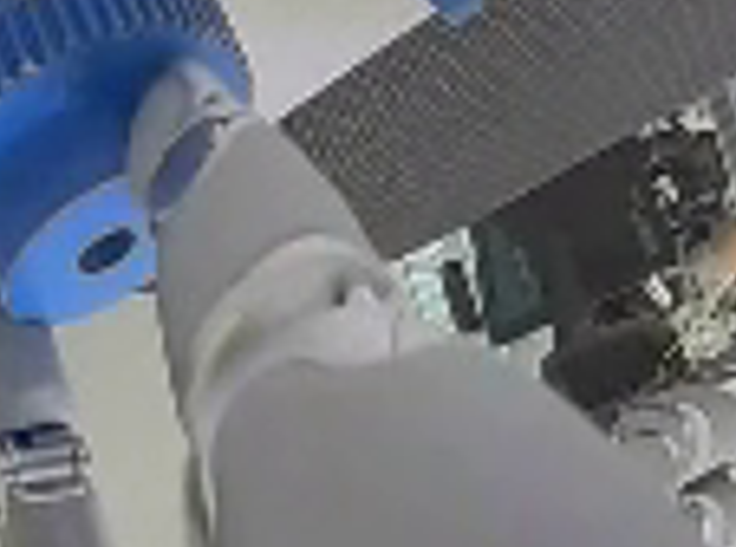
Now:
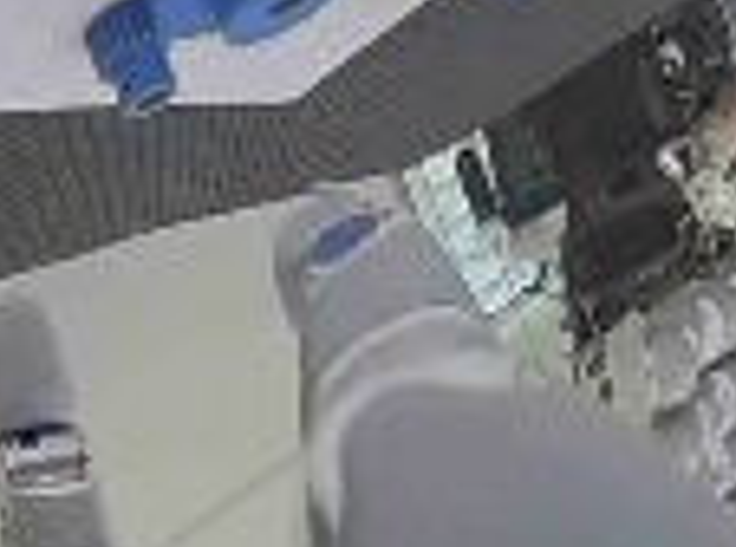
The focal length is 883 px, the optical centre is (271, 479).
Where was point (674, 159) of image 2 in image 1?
[663, 287]
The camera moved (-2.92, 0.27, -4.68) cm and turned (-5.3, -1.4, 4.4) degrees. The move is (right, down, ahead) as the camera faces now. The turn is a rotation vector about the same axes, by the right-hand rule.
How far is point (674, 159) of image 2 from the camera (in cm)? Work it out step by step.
In image 1: (663, 287)
Lens distortion: too large to triangulate
Depth ≈ 174.3 cm
